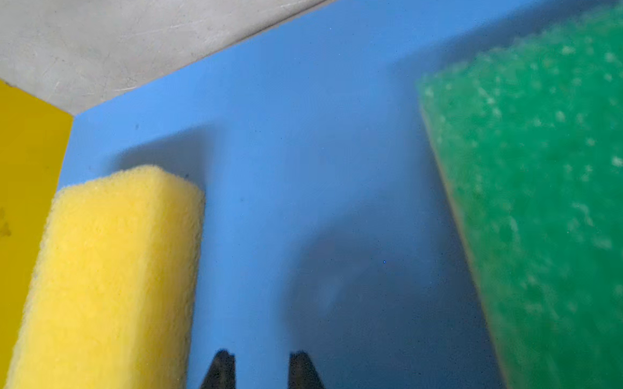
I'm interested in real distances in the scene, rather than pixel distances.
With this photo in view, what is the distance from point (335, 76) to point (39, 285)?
0.461 feet

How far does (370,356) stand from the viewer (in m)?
0.106

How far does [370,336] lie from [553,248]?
1.98 inches

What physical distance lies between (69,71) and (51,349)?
0.438 meters

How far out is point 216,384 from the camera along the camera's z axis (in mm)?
81

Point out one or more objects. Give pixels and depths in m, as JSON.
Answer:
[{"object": "yellow sponge", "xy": [113, 312], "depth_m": 0.115}]

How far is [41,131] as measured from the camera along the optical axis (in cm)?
19.5

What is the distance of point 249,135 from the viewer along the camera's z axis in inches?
5.75

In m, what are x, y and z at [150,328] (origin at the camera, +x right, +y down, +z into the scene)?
(-0.052, 0.040, 0.114)

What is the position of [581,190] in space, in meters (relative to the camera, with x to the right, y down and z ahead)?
(0.051, -0.001, 0.078)

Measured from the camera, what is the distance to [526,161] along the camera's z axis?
0.274ft

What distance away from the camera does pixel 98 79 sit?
0.451 metres

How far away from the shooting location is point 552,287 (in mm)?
76

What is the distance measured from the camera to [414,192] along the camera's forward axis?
0.370 feet

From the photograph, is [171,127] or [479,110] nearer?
[479,110]

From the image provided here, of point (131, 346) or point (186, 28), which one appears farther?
point (186, 28)

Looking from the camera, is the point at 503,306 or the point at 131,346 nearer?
the point at 503,306

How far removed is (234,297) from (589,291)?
96mm
